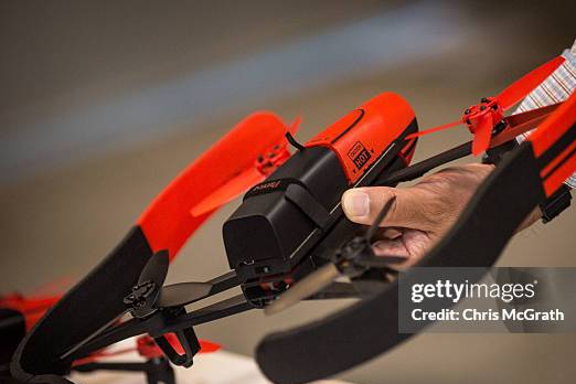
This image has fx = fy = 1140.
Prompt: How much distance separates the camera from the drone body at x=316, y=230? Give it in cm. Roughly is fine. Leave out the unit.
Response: 72

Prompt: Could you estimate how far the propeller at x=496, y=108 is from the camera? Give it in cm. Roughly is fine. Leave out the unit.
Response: 73

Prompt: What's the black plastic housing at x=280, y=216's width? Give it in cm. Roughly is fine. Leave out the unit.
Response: 4

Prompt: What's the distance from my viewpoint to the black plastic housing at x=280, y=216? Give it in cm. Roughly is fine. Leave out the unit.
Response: 70

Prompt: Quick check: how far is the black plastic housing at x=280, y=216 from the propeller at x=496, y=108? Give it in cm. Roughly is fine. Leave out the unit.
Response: 16

